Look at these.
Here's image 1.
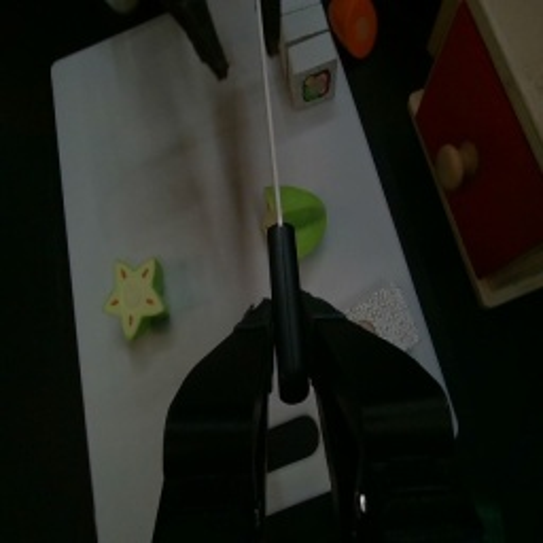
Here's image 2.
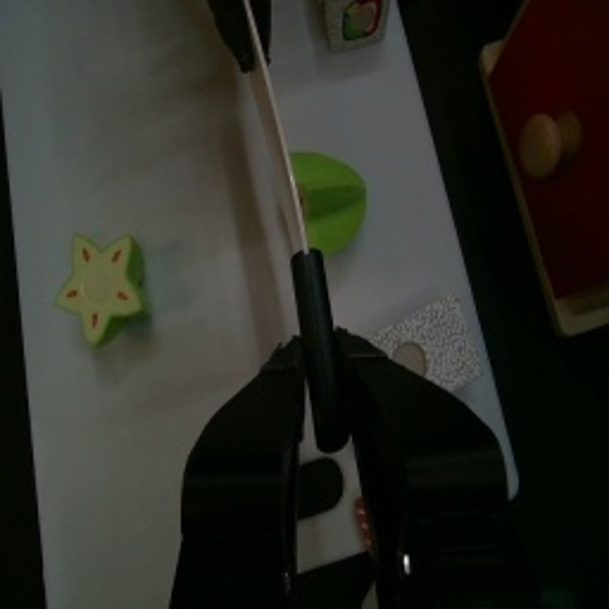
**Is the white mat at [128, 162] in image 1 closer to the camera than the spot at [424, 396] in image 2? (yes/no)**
No

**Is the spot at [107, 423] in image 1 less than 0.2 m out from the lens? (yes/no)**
No

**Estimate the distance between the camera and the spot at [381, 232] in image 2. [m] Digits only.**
0.229

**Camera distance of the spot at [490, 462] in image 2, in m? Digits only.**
0.071

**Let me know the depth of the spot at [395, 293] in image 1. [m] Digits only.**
0.236

